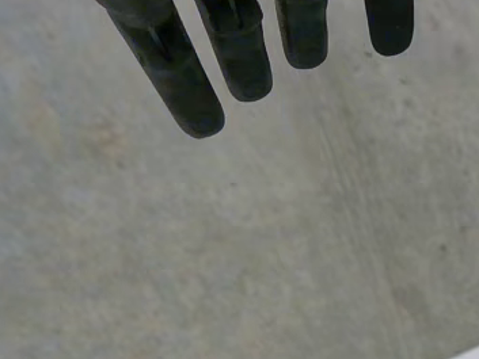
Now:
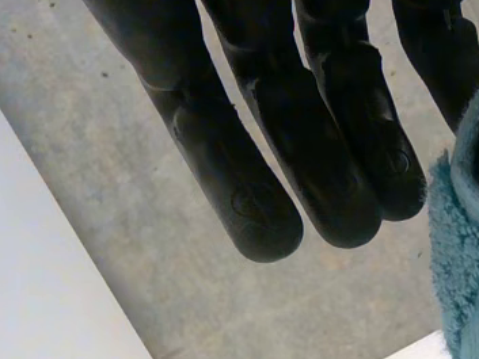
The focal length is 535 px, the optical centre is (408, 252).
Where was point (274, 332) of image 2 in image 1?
out of view
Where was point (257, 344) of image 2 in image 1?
out of view
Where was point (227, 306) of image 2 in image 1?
out of view
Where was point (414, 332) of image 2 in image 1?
out of view
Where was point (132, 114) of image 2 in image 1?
out of view
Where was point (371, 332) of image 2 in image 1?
out of view
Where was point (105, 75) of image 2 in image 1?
out of view
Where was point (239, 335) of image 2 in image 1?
out of view
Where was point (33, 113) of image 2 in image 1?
out of view
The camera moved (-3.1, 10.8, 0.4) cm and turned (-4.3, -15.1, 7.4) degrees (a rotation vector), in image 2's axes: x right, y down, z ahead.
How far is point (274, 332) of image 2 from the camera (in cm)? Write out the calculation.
In image 1: out of view, so can't triangulate
Estimated depth ≈ 68.4 cm
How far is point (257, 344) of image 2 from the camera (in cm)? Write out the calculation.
In image 1: out of view, so can't triangulate
Estimated depth ≈ 68.4 cm
